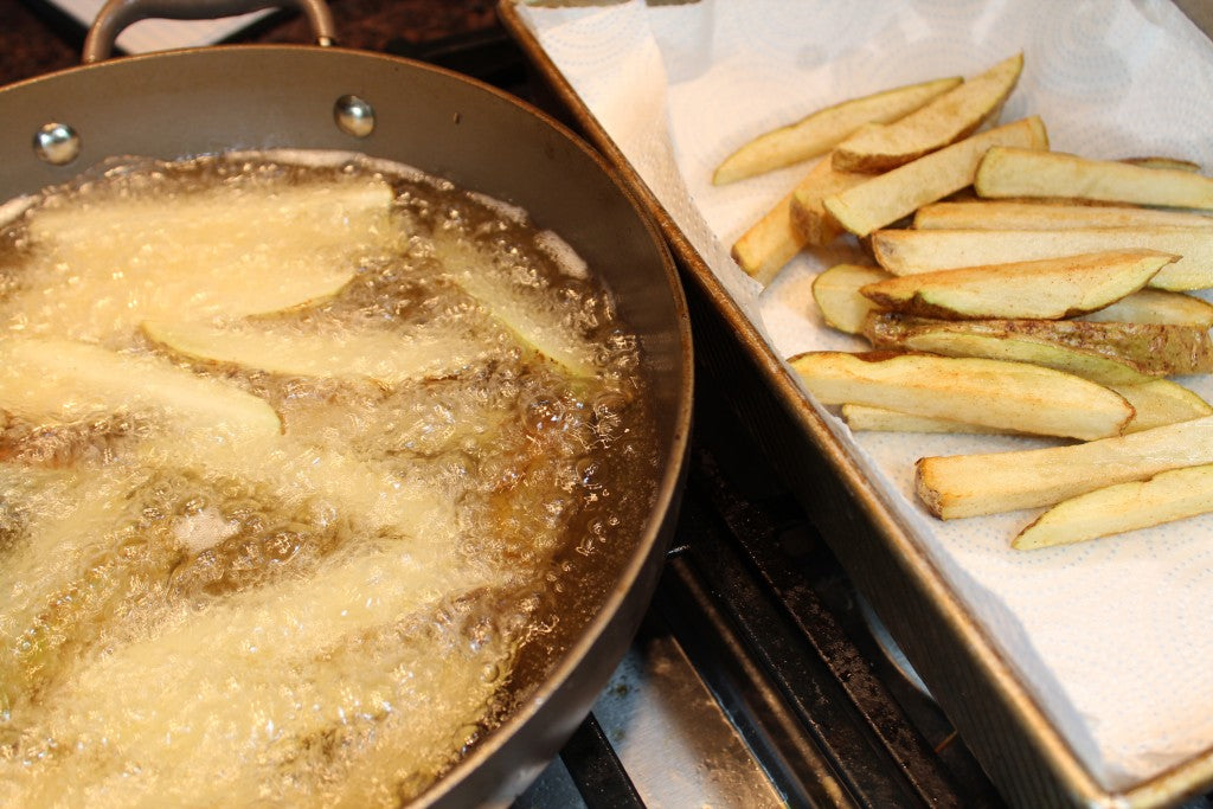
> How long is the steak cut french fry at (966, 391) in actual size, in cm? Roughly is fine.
10cm
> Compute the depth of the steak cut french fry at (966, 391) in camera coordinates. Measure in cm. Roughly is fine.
38cm
